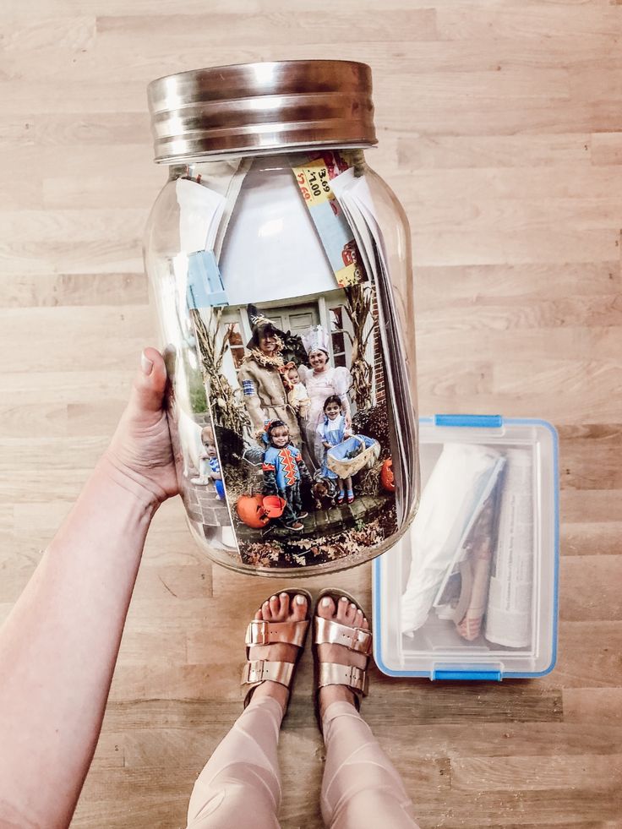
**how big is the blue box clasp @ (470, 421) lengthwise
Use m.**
0.098 m.

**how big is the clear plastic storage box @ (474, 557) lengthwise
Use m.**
0.390 m.

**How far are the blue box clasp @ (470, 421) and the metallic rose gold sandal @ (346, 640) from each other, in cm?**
39.5 cm.

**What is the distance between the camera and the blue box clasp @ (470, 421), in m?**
1.377 m.

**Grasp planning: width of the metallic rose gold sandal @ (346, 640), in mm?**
86 mm.

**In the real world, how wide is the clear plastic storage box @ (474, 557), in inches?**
9.1 in.

